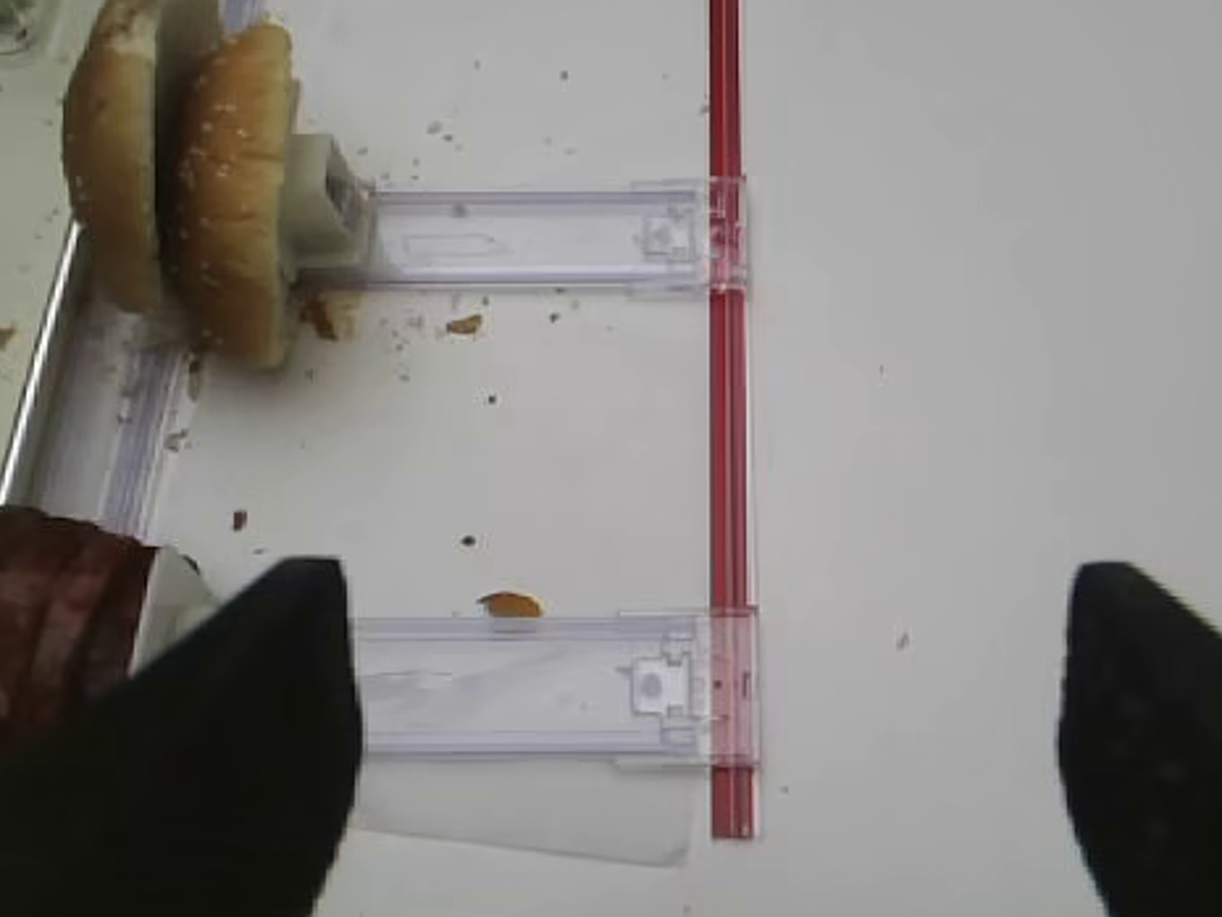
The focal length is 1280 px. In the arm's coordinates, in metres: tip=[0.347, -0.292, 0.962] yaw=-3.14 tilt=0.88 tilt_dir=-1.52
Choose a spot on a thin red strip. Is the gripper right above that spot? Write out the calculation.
Thin red strip: at (731, 579)
Going straight down, the gripper lands at: (751, 870)
Error right in the image ≈ -0.004 m
Error up in the image ≈ 0.070 m
Image right, in the arm's axes = (cos(yaw), sin(yaw)) = (cos(-3.14), sin(-3.14)) = (-1.000, -0.002)
Image up, in the arm's axes = (-sin(yaw), cos(yaw)) = (0.002, -1.000)
Move = error right * image right + error up * image up = -0.004 * (-1.000, -0.002) + 0.070 * (0.002, -1.000) = (0.004, -0.070) m
New position = tip + move = (0.347, -0.292) + (0.004, -0.070) = (0.351, -0.362) m
Length of the move = sqrt(0.004^2 + (-0.070)^2) = 0.070 m
Lined up (within 0.02 m)? 0.070 >= 0.02, so no
